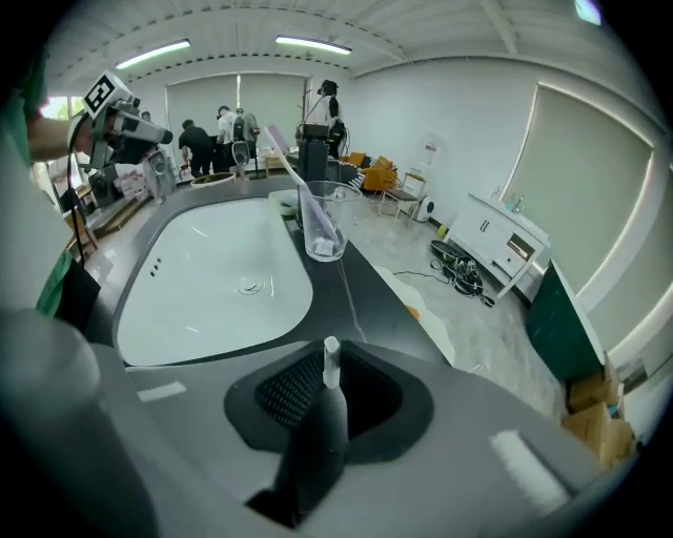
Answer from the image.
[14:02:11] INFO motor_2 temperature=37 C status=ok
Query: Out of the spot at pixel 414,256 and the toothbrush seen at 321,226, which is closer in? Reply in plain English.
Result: It's the toothbrush seen at 321,226.
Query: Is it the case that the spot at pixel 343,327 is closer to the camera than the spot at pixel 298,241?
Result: Yes.
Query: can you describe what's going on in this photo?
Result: a fisheye view looks over a dark countertop with a white sink and a clear cup holding a toothbrush. behind it is a bright room with white walls, covered windows and a few people standing at the back. on the right there's a white cabinet, a green board and some cardboard boxes on the floor.
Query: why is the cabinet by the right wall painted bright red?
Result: it isn't red, it's white
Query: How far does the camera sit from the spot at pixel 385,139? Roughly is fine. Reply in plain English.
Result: It's 267 cm away.
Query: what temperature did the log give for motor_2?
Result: 37 C
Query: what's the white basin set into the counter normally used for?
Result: washing hands or faces
